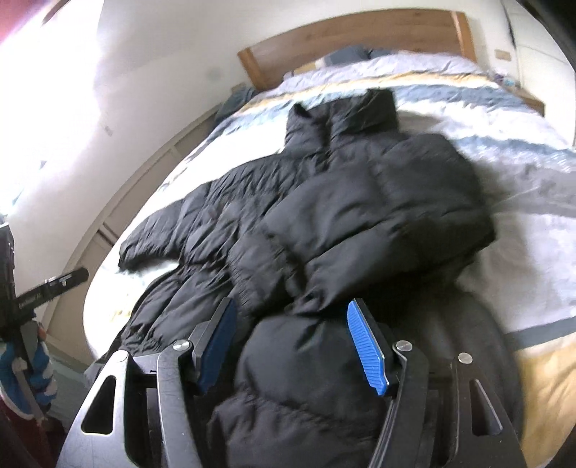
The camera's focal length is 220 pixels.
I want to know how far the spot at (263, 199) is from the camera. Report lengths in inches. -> The depth is 14.9 in.
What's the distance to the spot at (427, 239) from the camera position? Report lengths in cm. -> The camera is 16.2 cm from the spot at (427, 239).
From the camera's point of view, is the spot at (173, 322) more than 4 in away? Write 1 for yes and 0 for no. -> 1
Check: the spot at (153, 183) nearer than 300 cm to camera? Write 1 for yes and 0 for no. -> 1
